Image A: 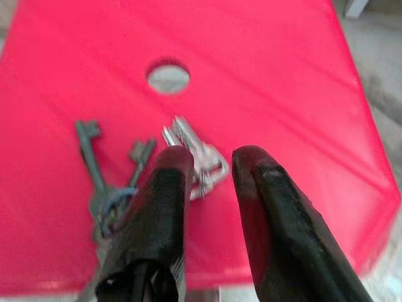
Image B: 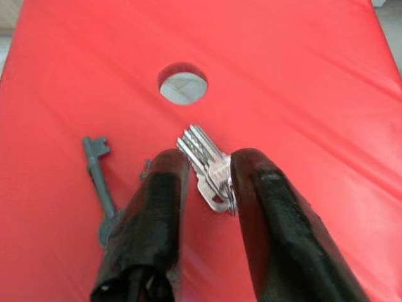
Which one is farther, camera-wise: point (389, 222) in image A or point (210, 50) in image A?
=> point (210, 50) in image A
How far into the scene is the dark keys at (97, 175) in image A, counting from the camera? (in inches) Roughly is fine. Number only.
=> 6
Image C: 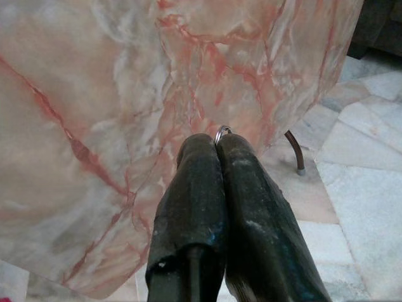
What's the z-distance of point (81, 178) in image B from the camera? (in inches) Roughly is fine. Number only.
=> 6
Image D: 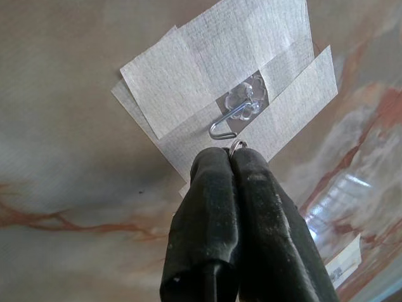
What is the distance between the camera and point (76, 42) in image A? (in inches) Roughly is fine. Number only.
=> 7
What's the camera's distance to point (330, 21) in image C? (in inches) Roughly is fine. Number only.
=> 22
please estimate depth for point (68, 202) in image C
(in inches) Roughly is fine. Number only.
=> 12
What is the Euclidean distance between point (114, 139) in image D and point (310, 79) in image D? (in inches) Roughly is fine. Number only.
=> 4
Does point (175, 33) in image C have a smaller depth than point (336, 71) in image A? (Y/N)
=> N
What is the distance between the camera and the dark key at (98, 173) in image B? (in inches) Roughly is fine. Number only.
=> 5
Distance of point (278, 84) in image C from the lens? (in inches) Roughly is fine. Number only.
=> 21
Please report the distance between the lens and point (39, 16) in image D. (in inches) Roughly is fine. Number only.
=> 3
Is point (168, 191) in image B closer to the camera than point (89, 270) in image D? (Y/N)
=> Y
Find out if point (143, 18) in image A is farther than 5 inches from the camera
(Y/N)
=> Y
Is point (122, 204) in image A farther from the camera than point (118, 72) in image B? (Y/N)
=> N
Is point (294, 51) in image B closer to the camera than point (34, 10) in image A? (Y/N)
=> Y
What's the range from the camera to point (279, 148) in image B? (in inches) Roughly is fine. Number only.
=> 5
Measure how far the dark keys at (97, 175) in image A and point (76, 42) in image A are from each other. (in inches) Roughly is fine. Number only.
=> 4
